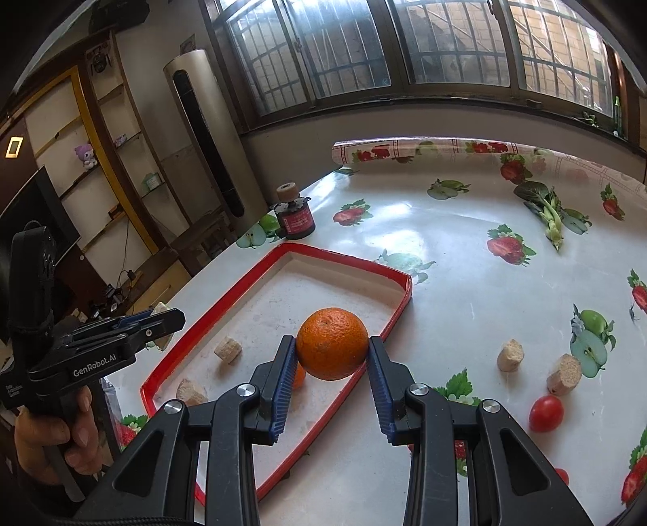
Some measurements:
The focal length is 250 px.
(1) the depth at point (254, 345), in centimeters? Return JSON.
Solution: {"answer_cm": 27.3}
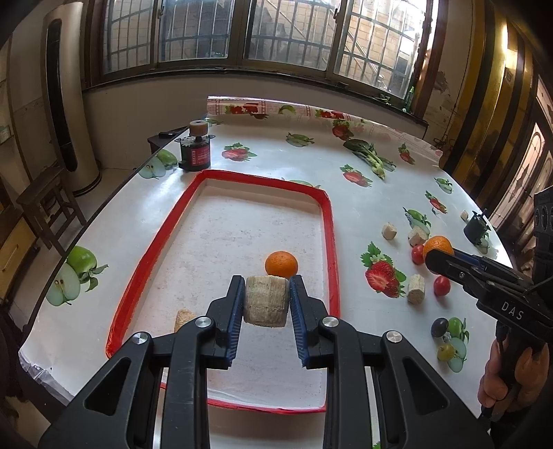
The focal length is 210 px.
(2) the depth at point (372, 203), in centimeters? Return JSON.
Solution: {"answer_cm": 37.7}
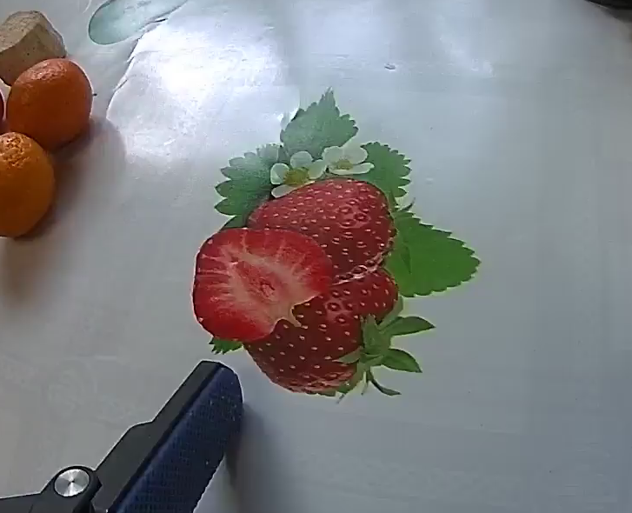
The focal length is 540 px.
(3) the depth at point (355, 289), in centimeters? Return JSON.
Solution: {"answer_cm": 13.2}
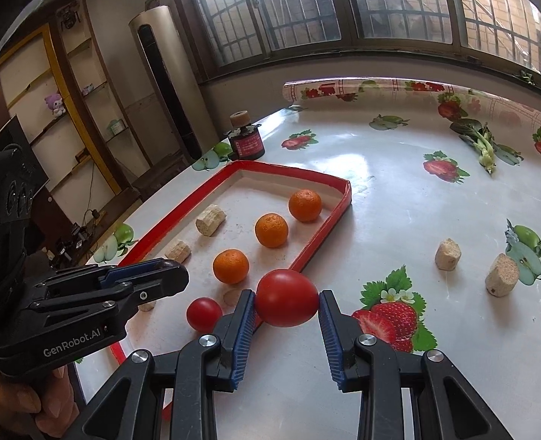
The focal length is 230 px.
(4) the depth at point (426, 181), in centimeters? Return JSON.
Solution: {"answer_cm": 25.6}
